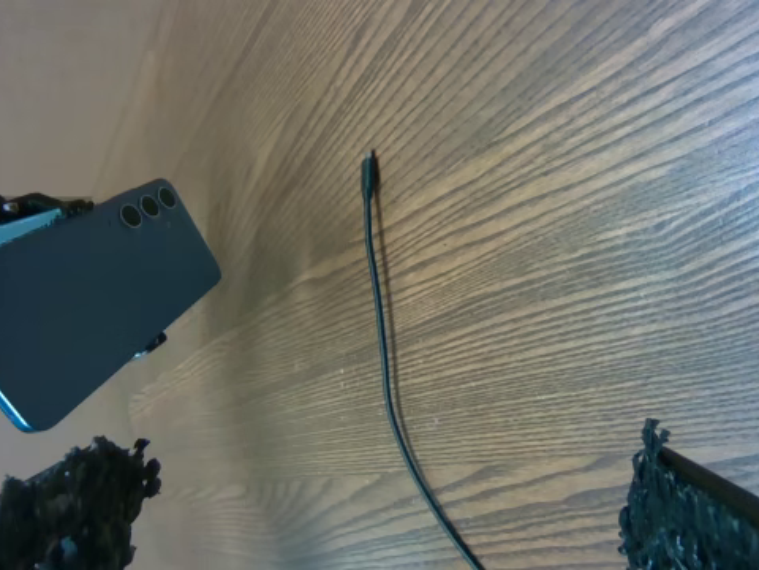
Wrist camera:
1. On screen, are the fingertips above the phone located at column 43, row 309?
no
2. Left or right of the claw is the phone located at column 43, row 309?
left
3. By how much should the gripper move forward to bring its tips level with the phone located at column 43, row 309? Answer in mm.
roughly 129mm
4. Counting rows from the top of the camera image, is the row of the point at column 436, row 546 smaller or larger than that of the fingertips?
larger
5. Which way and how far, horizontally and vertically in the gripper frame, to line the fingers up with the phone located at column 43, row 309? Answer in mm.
left by 155mm, down by 34mm
